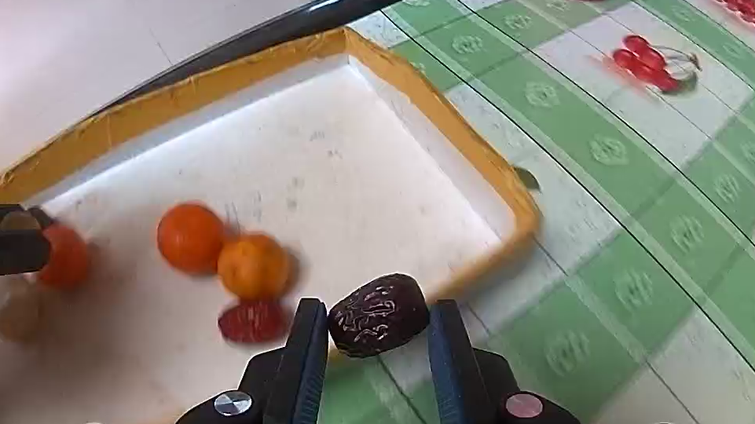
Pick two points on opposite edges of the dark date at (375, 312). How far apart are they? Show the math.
True size: about 1.9 cm
Edge pixels: (362, 285), (393, 348)
Apparent size = sqrt((393 - 362)^2 + (348 - 285)^2) = 70 px
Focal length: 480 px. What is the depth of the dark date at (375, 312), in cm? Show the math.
Distance from the camera = focal length * true size / apparent size = 480 * 1.9 / 70 = 13.0 cm
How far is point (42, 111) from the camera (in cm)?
153.0
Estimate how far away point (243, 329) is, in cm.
19.6
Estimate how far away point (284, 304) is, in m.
0.218
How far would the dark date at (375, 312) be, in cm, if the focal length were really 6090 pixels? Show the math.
Distance from the camera = focal length * true size / apparent size = 6090 * 1.9 / 70 = 165.3 cm
